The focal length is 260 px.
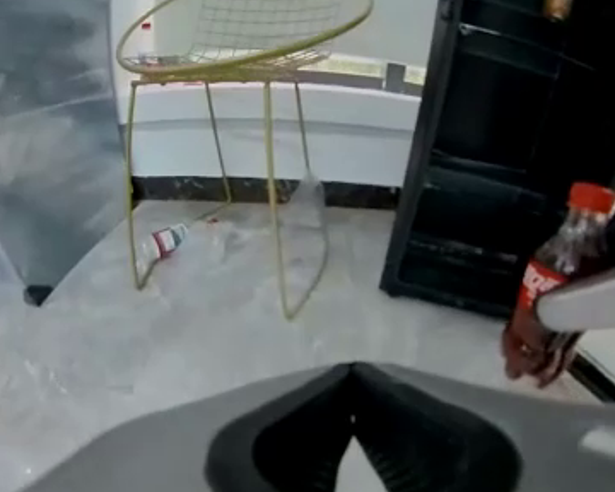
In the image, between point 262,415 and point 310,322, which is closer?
point 262,415

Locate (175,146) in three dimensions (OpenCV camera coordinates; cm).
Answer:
(-43.0, -31.6, 76.3)

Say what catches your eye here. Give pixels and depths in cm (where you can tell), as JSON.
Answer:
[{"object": "pale floor", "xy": [212, 333], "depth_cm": 46.9}, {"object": "gold wire chair", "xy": [248, 26]}]

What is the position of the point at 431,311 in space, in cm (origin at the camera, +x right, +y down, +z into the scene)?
(26.6, 14.5, 51.0)

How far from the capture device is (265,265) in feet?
2.06

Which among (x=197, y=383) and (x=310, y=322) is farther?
(x=310, y=322)

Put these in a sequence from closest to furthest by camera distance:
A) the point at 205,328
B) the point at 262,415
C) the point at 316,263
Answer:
the point at 262,415
the point at 205,328
the point at 316,263

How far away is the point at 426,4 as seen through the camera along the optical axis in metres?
0.59

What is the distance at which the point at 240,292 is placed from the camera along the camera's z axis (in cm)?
55.5

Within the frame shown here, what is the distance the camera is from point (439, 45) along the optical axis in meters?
0.27

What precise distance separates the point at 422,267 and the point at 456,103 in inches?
15.20

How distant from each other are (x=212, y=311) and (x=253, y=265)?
0.16 meters

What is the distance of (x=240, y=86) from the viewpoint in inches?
25.64

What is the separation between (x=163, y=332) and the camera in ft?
1.53

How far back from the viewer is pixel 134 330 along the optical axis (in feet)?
1.52

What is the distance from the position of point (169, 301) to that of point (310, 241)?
378mm

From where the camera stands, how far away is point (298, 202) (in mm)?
709

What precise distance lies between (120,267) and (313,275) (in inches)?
19.52
